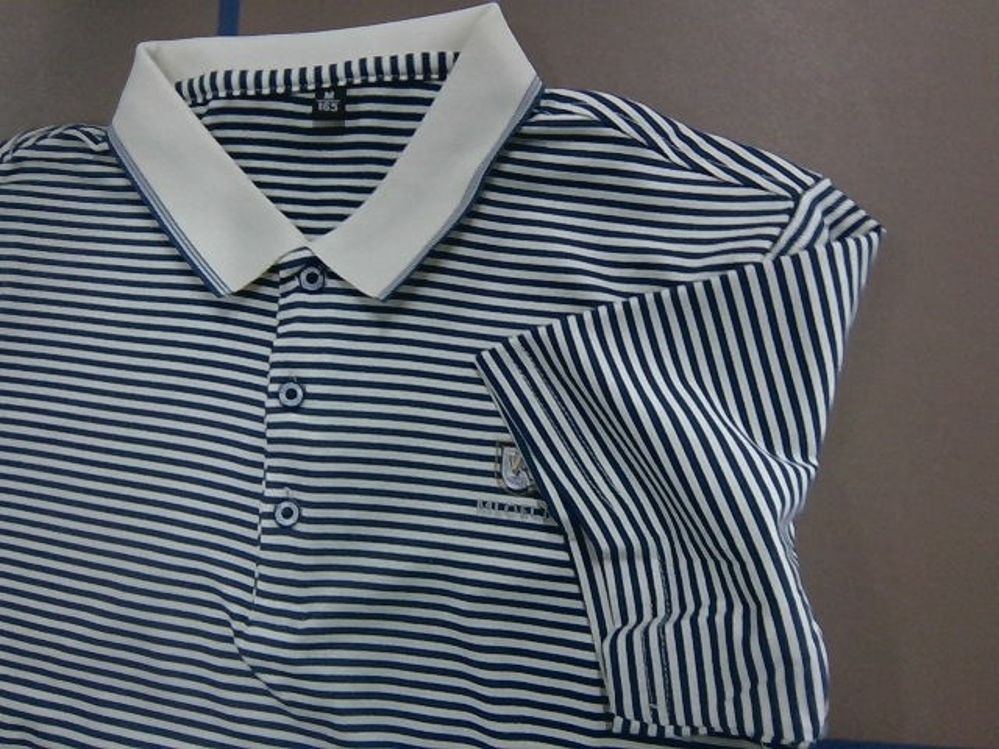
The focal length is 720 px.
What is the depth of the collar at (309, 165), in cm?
31.3
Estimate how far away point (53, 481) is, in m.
0.312
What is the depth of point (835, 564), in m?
0.274
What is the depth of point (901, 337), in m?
0.278
